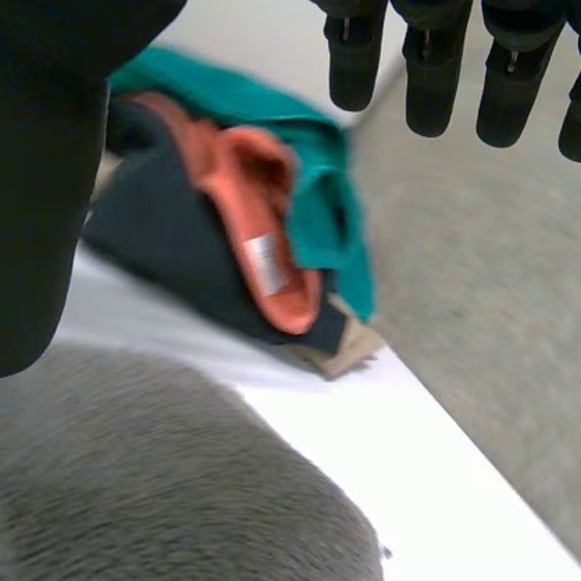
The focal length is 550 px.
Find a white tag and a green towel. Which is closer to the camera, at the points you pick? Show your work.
White tag: at (260, 246), depth ≈ 47.8 cm
Green towel: at (323, 223), depth ≈ 53.3 cm
Depths: 47.8 < 53.3
Closer: white tag
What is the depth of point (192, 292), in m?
0.44
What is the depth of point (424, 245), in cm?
77.9
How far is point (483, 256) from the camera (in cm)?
72.1
